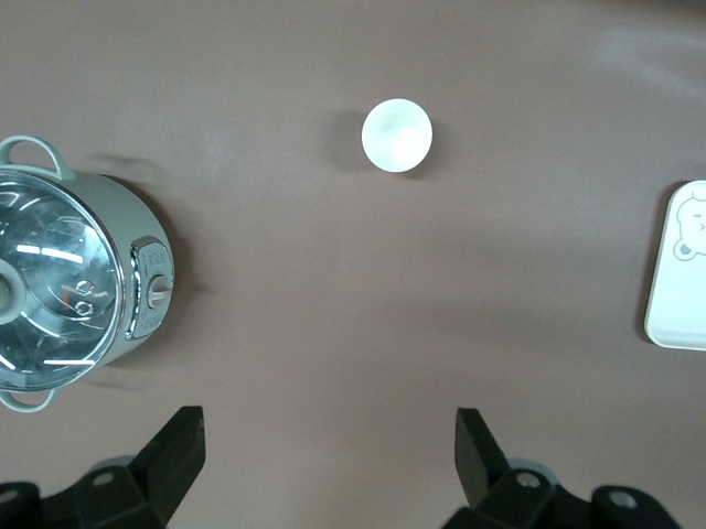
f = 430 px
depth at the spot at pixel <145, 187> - 56.6 cm
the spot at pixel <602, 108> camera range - 53.3 cm
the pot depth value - 52.0 cm
